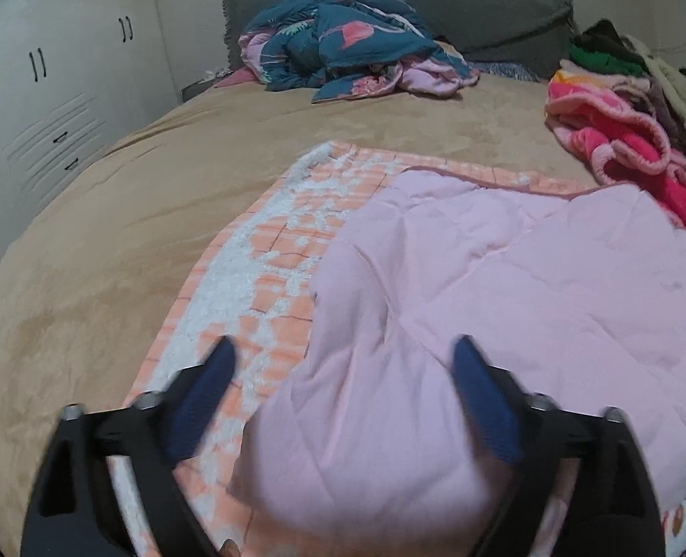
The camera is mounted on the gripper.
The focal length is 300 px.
In camera coordinates, the point at x=234, y=410 has a depth of 19.4 cm.
In camera coordinates, the point at x=260, y=443 has a depth of 10.4 cm.
In camera coordinates, the point at x=264, y=37 has a depth of 100.6 cm.
